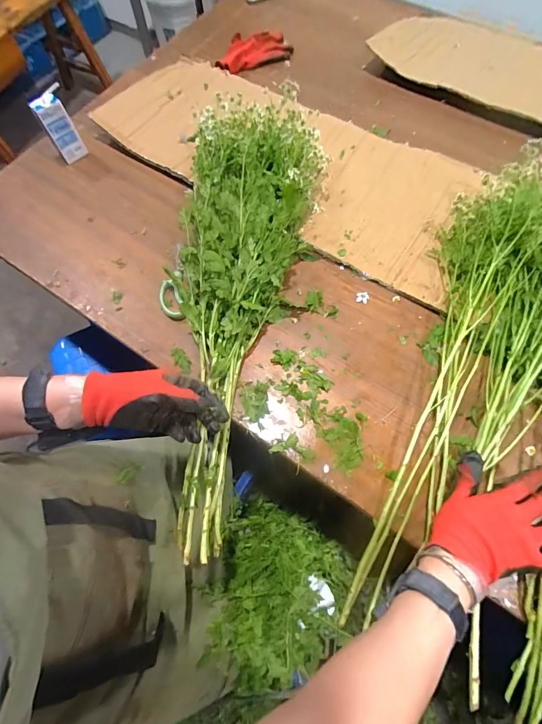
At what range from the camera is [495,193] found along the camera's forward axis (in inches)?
23.94

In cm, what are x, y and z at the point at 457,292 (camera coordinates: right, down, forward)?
(29.8, -11.1, 56.6)

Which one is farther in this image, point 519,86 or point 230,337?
point 519,86

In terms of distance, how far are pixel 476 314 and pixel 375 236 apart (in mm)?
233

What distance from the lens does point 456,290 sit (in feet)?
1.860

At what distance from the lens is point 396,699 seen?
0.275m

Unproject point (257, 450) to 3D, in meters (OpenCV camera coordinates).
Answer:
(-0.027, 0.184, 0.737)

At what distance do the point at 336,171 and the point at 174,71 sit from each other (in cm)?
47.4

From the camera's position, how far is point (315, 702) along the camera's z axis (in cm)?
28.0

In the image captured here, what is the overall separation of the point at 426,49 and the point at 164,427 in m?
1.083

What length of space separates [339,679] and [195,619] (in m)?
0.386

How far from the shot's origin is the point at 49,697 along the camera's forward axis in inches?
13.48

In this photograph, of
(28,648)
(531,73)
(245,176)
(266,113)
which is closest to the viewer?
(28,648)

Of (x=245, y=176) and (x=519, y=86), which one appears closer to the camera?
(x=245, y=176)

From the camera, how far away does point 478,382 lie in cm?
54.1

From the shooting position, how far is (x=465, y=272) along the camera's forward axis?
1.929ft

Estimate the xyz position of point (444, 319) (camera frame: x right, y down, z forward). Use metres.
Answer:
(0.287, -0.070, 0.586)

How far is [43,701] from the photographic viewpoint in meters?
0.338

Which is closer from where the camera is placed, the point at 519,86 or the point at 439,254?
the point at 439,254

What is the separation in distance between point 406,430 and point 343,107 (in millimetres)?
741

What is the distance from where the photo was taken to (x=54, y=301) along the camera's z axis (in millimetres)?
1486

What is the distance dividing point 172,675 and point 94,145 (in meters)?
1.061

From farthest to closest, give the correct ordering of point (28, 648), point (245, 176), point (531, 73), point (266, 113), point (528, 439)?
point (531, 73) > point (266, 113) > point (245, 176) > point (528, 439) > point (28, 648)
